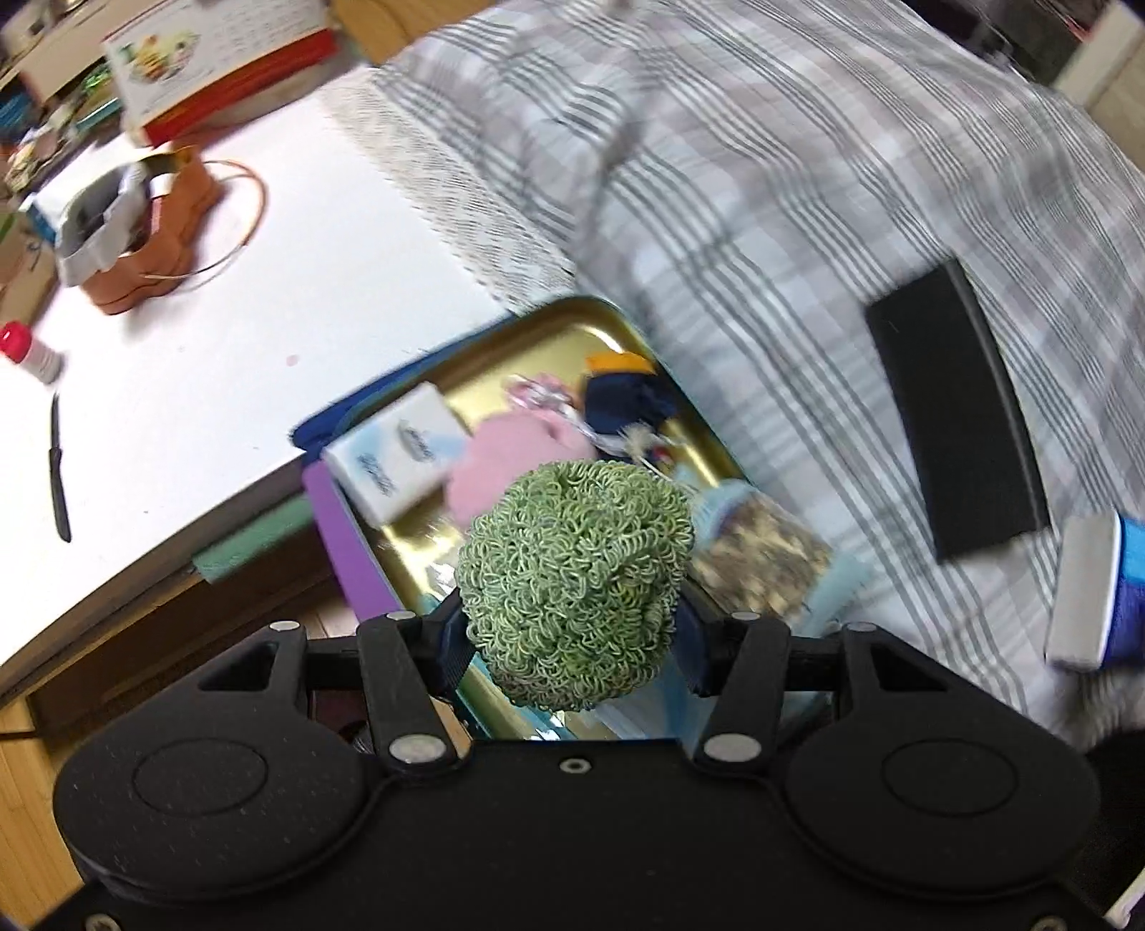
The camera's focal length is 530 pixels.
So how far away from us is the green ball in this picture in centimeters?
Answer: Approximately 11.1cm.
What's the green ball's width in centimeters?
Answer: My estimate is 5.0cm.
